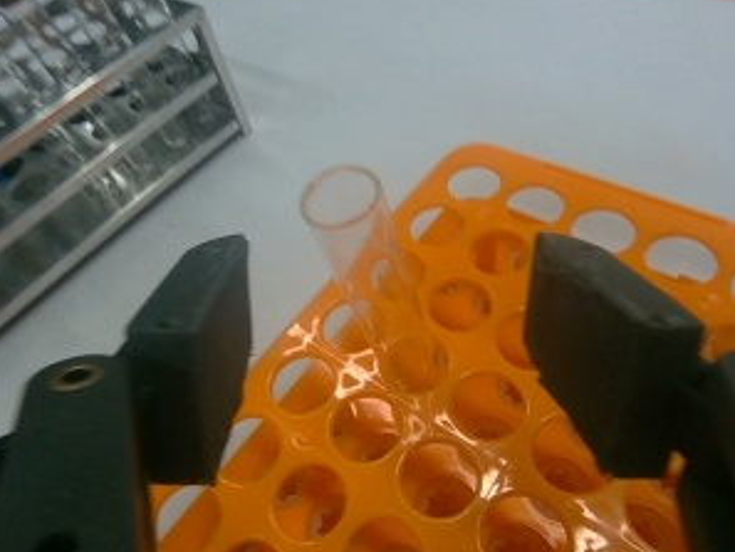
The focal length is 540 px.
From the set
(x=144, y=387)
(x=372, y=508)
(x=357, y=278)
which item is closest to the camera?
(x=144, y=387)

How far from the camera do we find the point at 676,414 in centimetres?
7.6

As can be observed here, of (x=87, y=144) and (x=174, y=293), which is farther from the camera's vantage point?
(x=87, y=144)

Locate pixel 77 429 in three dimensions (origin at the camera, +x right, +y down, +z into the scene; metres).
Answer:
(-0.034, 0.018, 0.061)

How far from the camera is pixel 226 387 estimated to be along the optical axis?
0.085 meters

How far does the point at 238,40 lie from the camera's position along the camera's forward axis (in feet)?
1.206

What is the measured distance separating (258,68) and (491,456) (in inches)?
11.61

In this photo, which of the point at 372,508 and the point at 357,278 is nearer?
the point at 357,278

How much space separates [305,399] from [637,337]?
0.317 feet

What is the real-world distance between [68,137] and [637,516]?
0.850 feet

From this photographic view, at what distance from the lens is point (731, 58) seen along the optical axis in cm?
27.4

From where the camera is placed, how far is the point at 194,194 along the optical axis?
0.916 ft

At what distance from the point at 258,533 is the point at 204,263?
0.237ft

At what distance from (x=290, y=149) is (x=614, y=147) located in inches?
6.28

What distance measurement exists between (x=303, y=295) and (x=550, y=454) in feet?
0.416

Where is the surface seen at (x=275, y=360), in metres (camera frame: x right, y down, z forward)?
(-0.027, 0.024, 0.155)

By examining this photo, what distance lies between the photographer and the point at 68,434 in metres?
0.060

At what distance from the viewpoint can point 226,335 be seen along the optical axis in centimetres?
8.6

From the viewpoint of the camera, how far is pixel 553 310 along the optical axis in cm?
9.3

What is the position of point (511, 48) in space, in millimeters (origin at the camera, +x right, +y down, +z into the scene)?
(82, -130, 309)

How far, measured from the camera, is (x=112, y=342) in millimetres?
229

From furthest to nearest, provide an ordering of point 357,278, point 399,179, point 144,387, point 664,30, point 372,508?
point 664,30
point 399,179
point 372,508
point 357,278
point 144,387

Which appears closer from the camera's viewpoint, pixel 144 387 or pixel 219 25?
pixel 144 387
